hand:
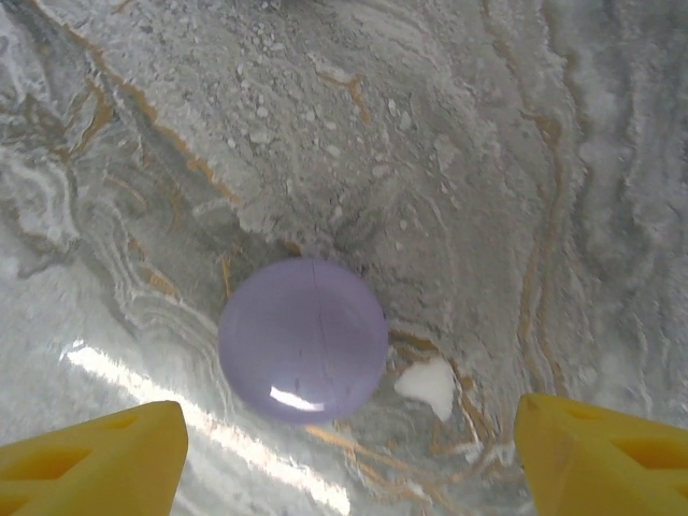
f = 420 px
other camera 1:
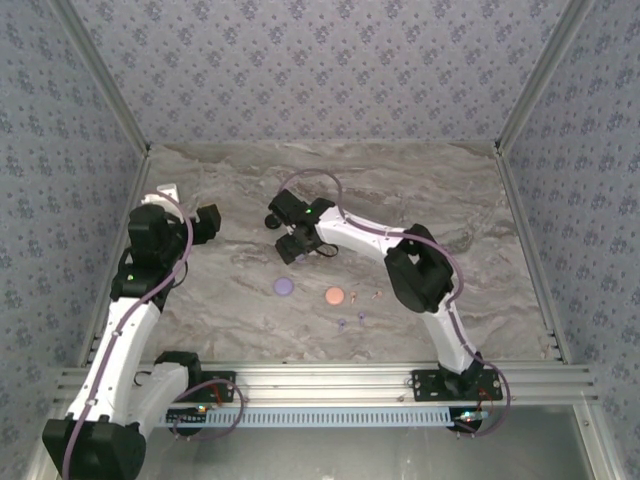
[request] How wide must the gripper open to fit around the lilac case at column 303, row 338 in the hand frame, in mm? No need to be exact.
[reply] 49 mm
